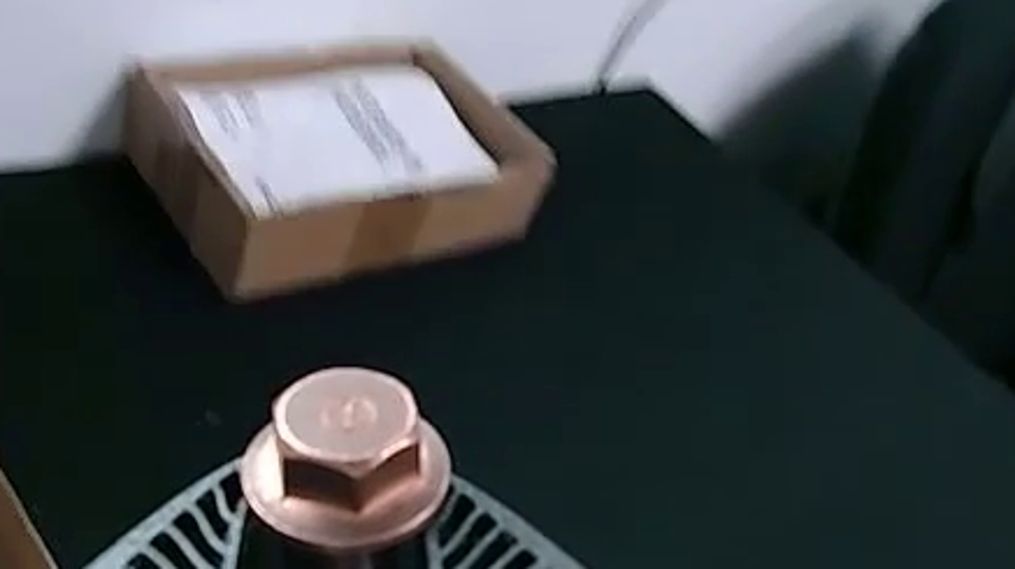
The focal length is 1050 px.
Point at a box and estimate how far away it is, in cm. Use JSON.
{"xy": [256, 256], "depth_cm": 45.8}
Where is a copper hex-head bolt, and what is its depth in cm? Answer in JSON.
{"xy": [344, 474], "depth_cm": 10.7}
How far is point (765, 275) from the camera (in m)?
0.67
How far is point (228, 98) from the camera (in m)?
0.52
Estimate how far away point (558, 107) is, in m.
0.74
